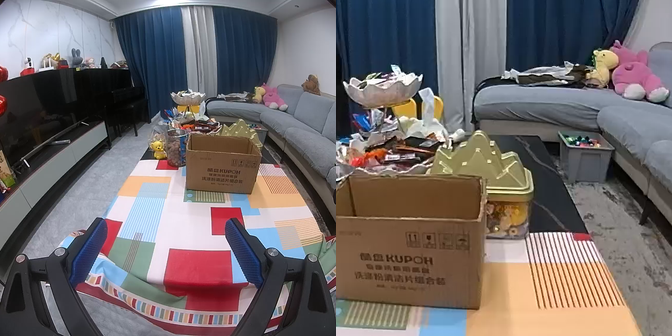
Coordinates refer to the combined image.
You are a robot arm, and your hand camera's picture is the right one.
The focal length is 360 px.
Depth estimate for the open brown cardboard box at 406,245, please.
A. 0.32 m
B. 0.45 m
B. 0.45 m
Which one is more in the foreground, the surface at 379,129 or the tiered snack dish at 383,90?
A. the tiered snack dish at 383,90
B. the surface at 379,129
A. the tiered snack dish at 383,90
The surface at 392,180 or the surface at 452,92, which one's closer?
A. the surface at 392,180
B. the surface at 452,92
A. the surface at 392,180
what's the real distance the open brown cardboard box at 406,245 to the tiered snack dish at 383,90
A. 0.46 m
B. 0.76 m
A. 0.46 m
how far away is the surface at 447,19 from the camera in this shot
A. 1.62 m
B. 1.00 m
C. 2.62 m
C. 2.62 m
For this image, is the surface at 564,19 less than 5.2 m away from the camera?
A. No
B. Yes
B. Yes
